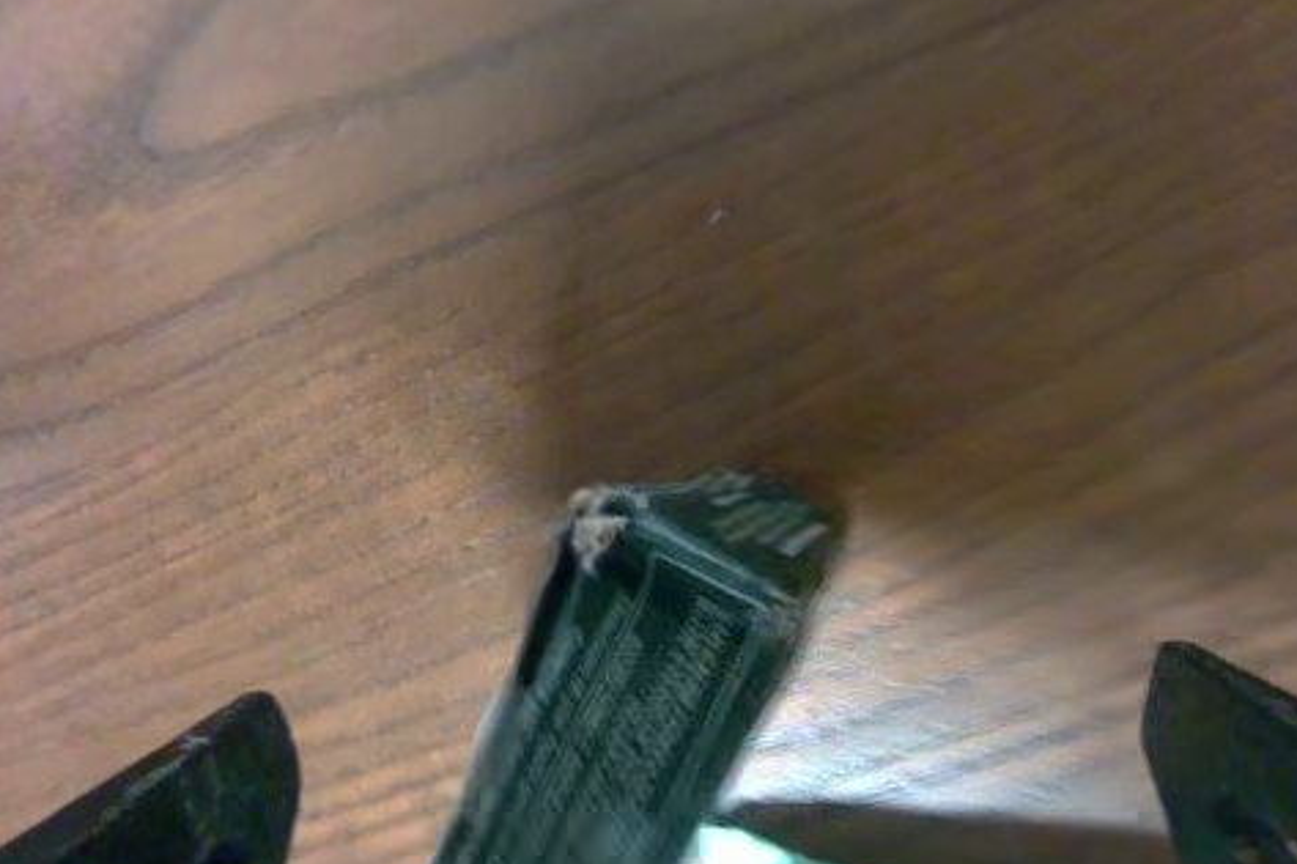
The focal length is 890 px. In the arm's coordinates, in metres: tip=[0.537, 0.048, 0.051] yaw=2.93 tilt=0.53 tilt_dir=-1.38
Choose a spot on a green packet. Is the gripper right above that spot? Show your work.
Green packet: pixel (689, 566)
Going straight down, the gripper lands at: (689, 750)
Error right in the picture ~ 0.001 m
Error up in the picture ~ 0.020 m
Picture right, in the arm's axes = (cos(yaw), sin(yaw)) = (cos(2.93), sin(2.93)) = (-0.978, 0.210)
Picture up, in the arm's axes = (-sin(yaw), cos(yaw)) = (-0.210, -0.978)
Move = error right * picture right + error up * picture up = 0.001 * (-0.978, 0.210) + 0.020 * (-0.210, -0.978) = (-0.005, -0.019) m
Target = tip + move = (0.537, 0.048) + (-0.005, -0.019) = (0.532, 0.029) m
Distance to move = sqrt((-0.005)**2 + (-0.019)**2) = 0.01965 m
Lined up (within 0.02 m)? 0.01965 < 0.02, so yes
